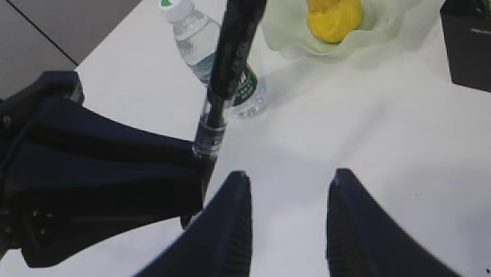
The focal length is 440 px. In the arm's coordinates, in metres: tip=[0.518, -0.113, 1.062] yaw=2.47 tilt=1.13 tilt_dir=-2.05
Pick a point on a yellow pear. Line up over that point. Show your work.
Yellow pear: pixel (335, 8)
Spot straight below the gripper: below the picture
Offset right in the picture ≈ -0.032 m
Offset up in the picture ≈ 0.363 m
Picture right, in the arm's axes = (cos(yaw), sin(yaw)) = (cos(2.47), sin(2.47)) = (-0.783, 0.622)
Picture up, in the arm's axes = (-sin(yaw), cos(yaw)) = (-0.622, -0.783)
Move = offset right × picture right + offset up × picture up = -0.032 × (-0.783, 0.622) + 0.363 × (-0.622, -0.783) = (-0.201, -0.304) m
New position = tip + move = (0.518, -0.113) + (-0.201, -0.304) = (0.317, -0.417) m
Length of the move = √((-0.201)² + (-0.304)²) = 0.364 m
Lined up already (within 0.02 m)? 0.364 ≥ 0.02, so no
